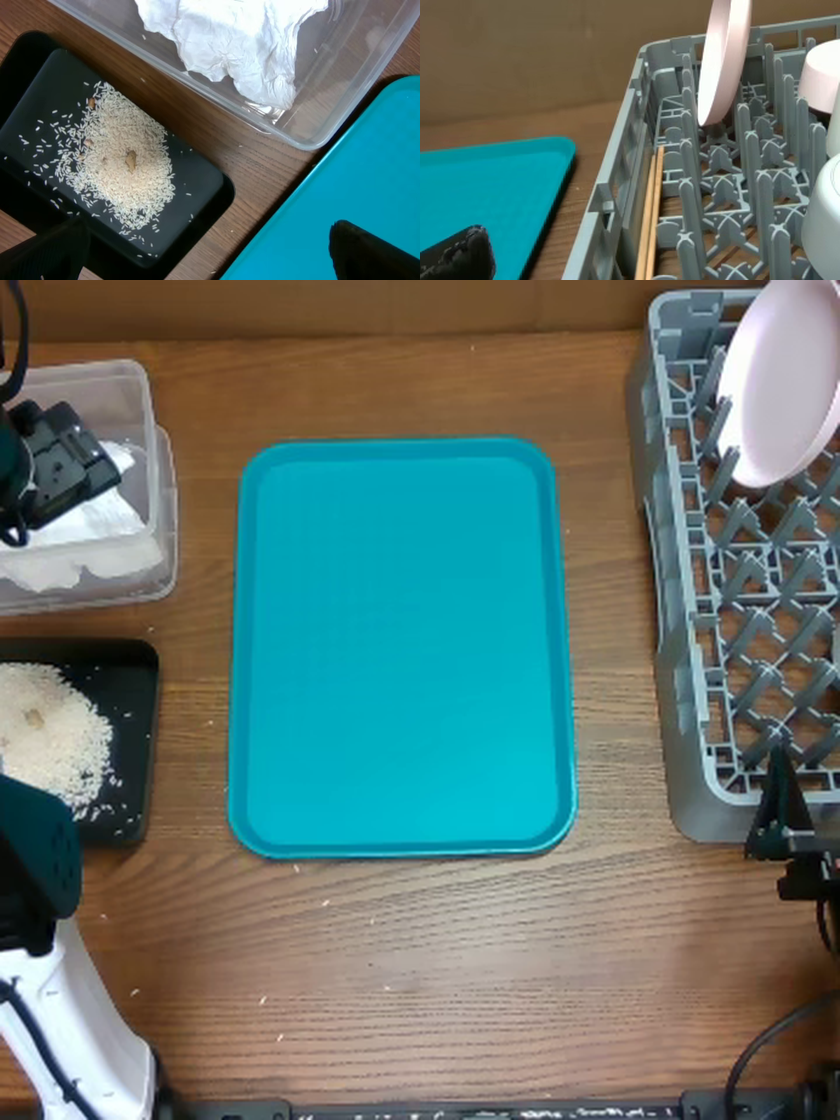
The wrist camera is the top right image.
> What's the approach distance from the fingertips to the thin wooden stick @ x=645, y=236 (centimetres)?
In the pointing direction, the distance still to close between the jaws and the thin wooden stick @ x=645, y=236 is 17.1 centimeters.
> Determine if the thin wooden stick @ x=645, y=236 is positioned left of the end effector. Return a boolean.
True
